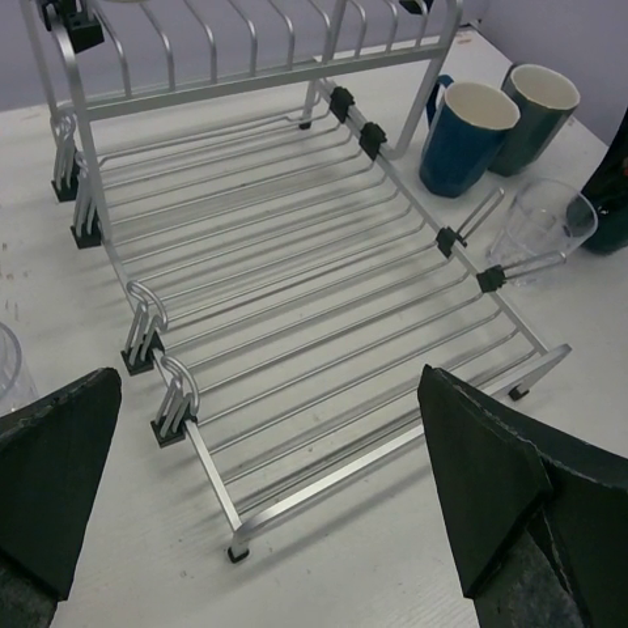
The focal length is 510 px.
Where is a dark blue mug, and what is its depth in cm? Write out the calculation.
Position in the image: (475, 117)
Endpoints: (444, 195), (482, 84)
Span in the image = √((482 - 444)² + (195 - 84)²) = 117 px
True span ≈ 12.6 cm
Depth = focal length · true span / span in the image = 510 · 12.6 / 117 = 54.9 cm
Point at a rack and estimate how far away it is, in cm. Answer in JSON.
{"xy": [295, 287], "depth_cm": 51.9}
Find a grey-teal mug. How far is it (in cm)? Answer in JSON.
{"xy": [544, 97], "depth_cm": 60.7}
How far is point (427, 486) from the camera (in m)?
0.43
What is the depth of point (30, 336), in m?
0.45
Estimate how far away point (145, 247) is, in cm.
51.9
